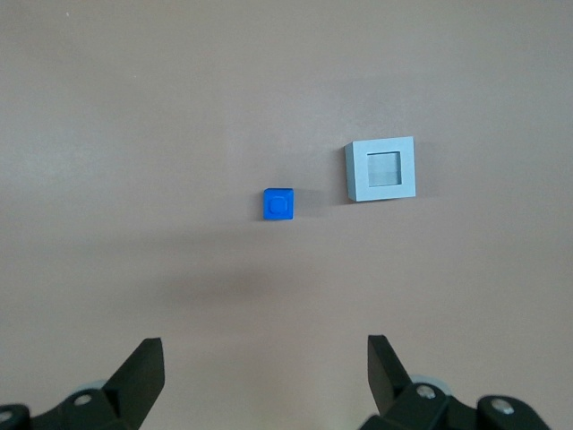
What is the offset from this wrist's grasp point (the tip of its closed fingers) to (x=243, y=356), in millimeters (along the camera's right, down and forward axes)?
(-78, 205, 478)

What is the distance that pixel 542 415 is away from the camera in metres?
0.643

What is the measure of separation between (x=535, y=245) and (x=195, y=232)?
1.991 ft

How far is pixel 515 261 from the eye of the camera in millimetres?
614

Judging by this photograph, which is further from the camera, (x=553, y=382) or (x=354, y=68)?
(x=553, y=382)

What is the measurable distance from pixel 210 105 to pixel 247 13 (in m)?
0.163

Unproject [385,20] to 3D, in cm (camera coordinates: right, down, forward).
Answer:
(15.9, -32.8, 57.3)

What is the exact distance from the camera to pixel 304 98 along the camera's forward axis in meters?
0.586

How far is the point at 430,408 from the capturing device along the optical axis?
89 mm

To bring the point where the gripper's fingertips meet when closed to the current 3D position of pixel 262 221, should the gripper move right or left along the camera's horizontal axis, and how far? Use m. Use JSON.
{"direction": "left", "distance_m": 0.039}

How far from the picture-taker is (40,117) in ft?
1.936

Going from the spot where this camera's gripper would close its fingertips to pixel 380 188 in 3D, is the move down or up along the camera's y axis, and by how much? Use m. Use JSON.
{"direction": "up", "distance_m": 0.094}

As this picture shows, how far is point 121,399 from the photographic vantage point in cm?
10.8

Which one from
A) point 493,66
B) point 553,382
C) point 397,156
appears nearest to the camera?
point 397,156

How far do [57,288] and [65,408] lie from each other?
64.3 centimetres

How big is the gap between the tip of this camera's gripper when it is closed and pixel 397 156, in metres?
0.431

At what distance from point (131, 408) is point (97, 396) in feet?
0.052

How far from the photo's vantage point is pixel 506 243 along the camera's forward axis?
2.003 feet

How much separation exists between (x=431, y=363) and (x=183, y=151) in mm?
589

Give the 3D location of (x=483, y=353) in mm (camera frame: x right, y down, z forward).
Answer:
(357, 255, 632)

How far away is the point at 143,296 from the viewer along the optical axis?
2.040 ft

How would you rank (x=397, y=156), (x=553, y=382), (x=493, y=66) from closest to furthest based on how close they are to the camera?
(x=397, y=156) < (x=493, y=66) < (x=553, y=382)

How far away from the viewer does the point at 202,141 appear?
23.40 inches

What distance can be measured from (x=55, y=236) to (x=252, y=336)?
1.300 feet

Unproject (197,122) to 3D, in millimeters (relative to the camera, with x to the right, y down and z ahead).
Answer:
(-160, -160, 591)

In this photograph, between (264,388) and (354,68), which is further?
(264,388)

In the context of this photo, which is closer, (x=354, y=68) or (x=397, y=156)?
(x=397, y=156)
